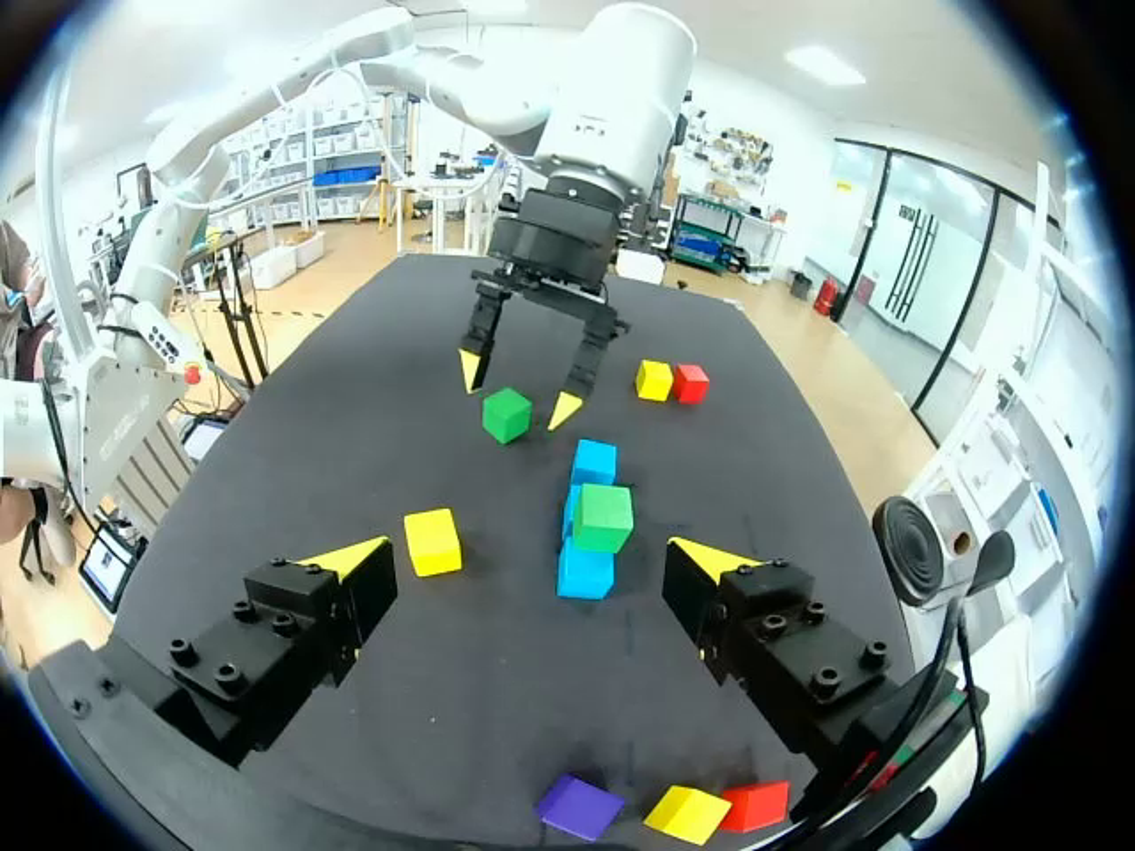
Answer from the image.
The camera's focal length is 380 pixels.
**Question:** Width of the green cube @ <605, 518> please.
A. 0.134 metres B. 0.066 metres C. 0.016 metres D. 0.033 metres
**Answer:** D.

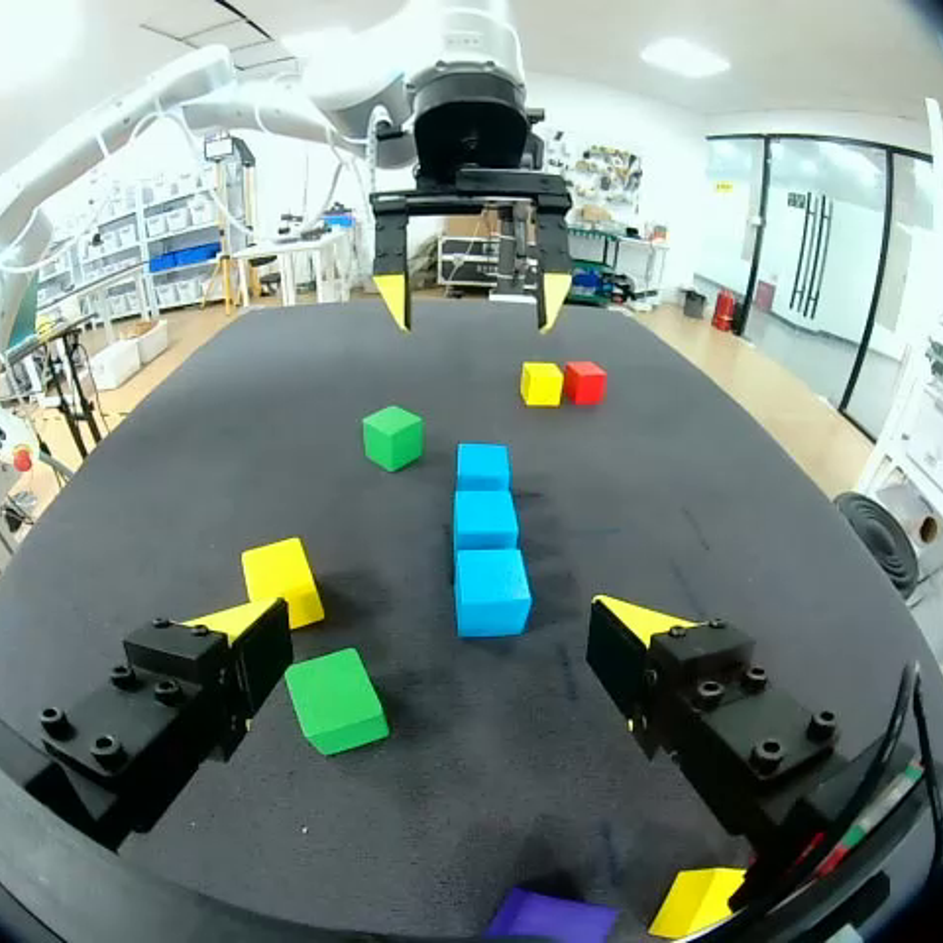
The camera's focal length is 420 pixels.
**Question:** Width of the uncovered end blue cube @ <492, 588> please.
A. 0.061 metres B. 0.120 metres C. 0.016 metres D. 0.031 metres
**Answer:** D.

